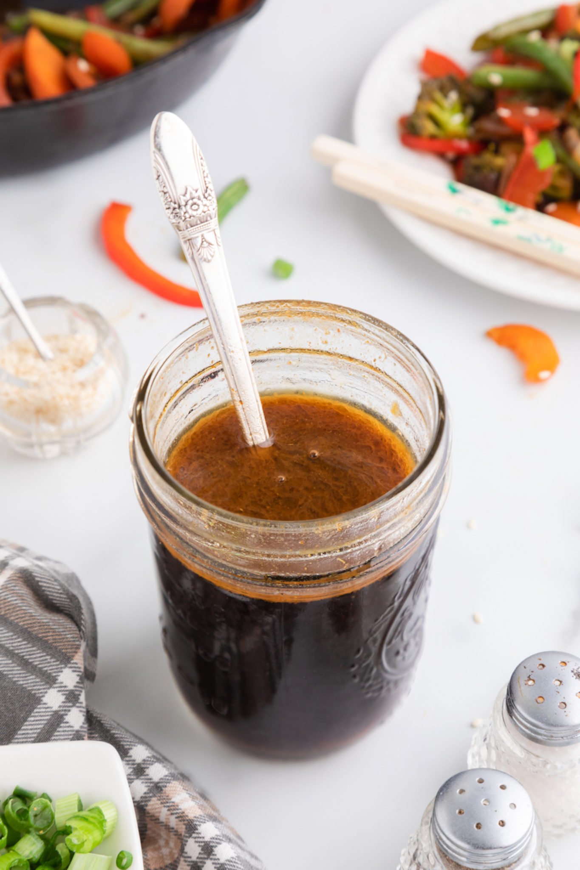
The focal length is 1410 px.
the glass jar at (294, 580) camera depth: 373 millimetres
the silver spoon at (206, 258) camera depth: 356 millimetres
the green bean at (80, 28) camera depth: 630 millimetres
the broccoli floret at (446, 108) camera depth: 595 millimetres
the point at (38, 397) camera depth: 495 millimetres
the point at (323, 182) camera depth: 606 millimetres
